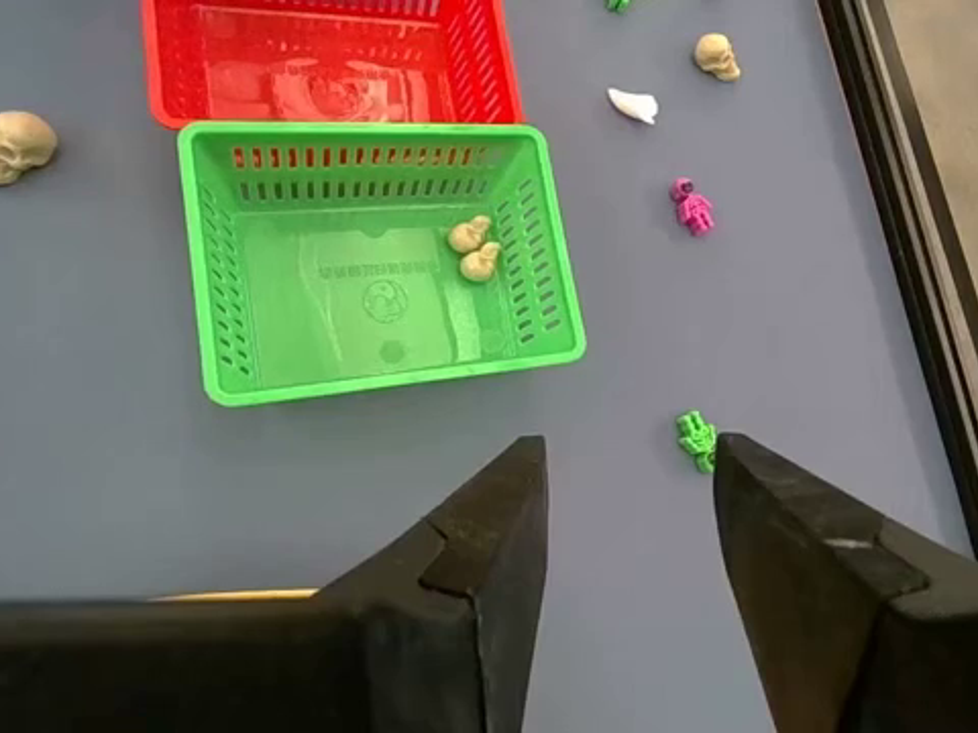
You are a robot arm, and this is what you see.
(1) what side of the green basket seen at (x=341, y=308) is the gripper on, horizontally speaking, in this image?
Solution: Right.
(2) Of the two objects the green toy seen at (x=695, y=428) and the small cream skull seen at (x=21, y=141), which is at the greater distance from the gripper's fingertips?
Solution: The small cream skull.
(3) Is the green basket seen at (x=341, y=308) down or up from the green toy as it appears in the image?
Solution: Up.
